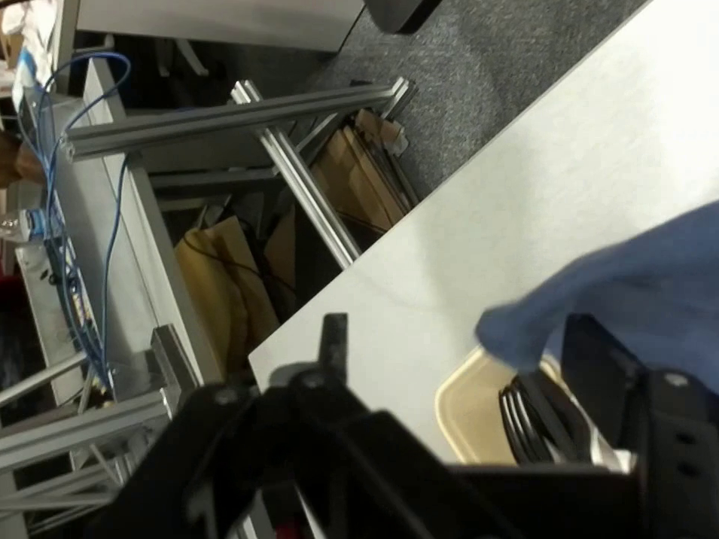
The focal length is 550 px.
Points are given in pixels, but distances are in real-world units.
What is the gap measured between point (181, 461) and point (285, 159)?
3.765 ft

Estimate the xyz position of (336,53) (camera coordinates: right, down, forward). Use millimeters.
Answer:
(-71, -657, 1678)

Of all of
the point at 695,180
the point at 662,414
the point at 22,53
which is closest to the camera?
the point at 662,414

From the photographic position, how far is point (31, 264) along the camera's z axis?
1447 millimetres

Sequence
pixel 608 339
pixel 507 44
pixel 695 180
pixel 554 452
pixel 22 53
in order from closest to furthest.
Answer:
pixel 608 339 → pixel 695 180 → pixel 554 452 → pixel 507 44 → pixel 22 53

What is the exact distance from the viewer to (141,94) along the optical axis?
2.57 metres

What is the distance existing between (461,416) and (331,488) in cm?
28.6

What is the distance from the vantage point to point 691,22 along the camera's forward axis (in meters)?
0.26

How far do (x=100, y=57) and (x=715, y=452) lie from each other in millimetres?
1228

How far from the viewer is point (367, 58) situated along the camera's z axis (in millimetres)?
1572

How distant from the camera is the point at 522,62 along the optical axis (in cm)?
119.3

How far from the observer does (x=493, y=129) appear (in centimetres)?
128.4

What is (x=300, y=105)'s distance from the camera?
4.067 feet

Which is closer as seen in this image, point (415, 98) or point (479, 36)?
point (479, 36)

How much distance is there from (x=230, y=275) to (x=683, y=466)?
2.02 m

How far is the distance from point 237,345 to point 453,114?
44.90 inches

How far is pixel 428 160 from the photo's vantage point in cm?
145.5

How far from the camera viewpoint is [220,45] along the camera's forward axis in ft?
7.39

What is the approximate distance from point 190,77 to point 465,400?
8.198ft

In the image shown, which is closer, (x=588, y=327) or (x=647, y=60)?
(x=588, y=327)

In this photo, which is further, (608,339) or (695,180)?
(695,180)

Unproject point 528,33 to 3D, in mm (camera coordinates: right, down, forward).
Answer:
(354, -497, 1170)

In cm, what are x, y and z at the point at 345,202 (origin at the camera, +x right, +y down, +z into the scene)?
(-4.2, -19.5, 161.7)
